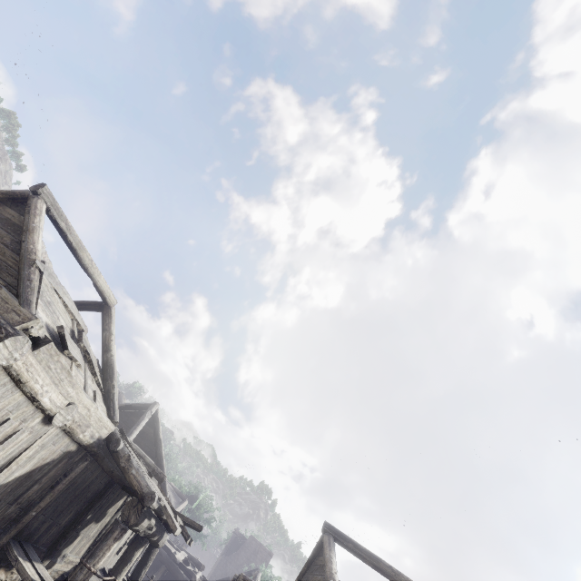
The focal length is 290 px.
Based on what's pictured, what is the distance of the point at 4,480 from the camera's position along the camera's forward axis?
249 inches

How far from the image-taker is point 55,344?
6.56m

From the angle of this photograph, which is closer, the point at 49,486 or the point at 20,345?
the point at 20,345

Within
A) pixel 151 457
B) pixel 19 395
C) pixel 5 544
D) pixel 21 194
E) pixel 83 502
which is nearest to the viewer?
pixel 19 395

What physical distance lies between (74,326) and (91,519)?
7.00 meters

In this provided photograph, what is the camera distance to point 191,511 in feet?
118

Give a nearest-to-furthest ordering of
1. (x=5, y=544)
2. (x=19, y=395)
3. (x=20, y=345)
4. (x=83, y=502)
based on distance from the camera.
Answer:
(x=20, y=345), (x=19, y=395), (x=5, y=544), (x=83, y=502)

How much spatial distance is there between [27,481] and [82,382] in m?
2.39

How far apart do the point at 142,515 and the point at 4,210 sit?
30.3 feet

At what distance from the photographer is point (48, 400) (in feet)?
20.8

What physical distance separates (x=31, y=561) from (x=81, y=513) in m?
2.03

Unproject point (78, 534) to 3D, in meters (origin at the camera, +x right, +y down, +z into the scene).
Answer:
(-6.93, 7.97, 9.50)

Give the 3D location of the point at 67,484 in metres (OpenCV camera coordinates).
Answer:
(-6.22, 5.41, 8.10)

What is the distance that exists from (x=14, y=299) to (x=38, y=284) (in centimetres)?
64

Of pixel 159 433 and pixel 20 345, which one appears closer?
pixel 20 345

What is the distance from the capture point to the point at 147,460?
11.8 meters

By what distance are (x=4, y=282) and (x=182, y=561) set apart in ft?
82.5

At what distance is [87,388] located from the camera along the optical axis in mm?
7688

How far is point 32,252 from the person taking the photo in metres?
7.02

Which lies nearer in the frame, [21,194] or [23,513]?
[23,513]

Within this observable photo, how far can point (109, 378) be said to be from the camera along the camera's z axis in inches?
383

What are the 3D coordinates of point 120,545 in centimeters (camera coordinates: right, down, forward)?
(-736, 1100, 1255)

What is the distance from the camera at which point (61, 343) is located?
21.5 ft
